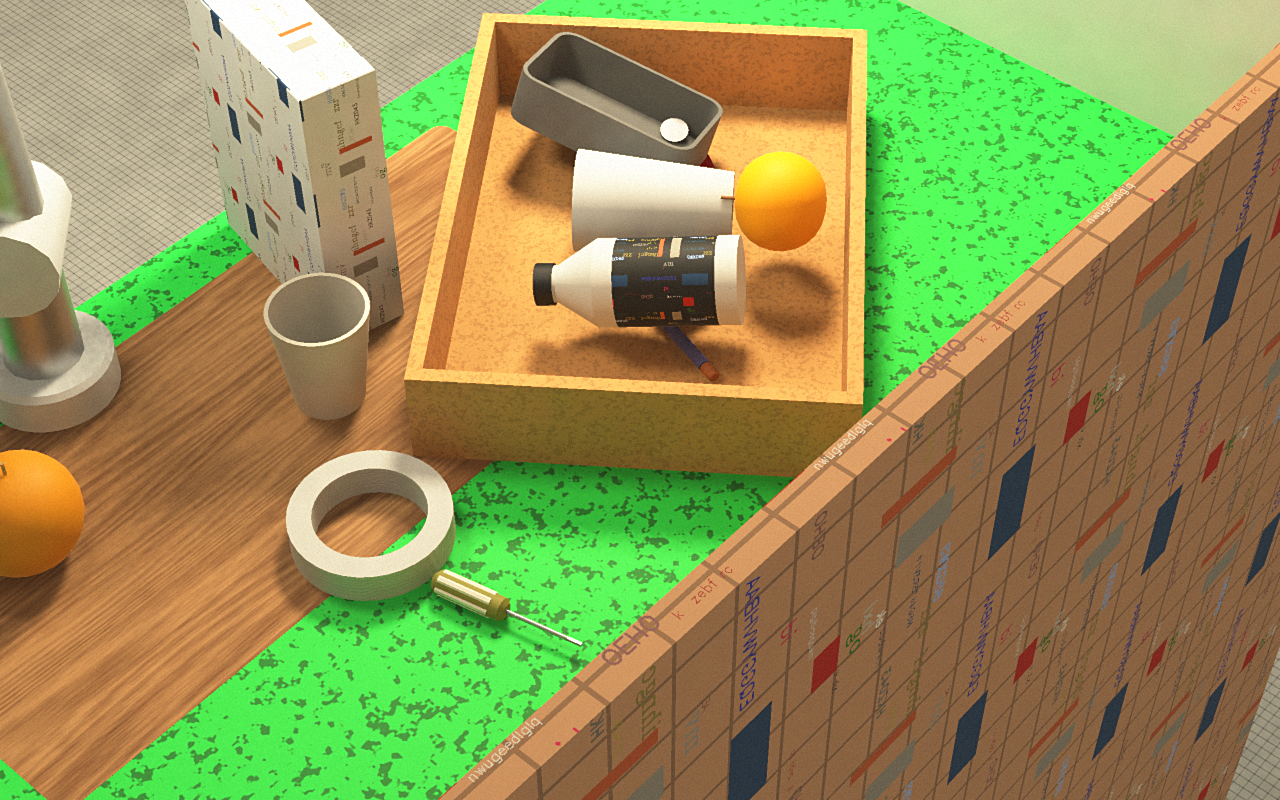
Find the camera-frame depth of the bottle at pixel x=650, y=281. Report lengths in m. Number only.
1.45
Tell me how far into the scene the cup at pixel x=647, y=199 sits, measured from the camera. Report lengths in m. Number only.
1.53
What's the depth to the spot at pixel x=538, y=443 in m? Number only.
1.43
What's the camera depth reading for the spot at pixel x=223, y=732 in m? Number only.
1.30
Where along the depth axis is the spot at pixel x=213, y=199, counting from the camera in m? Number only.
2.92
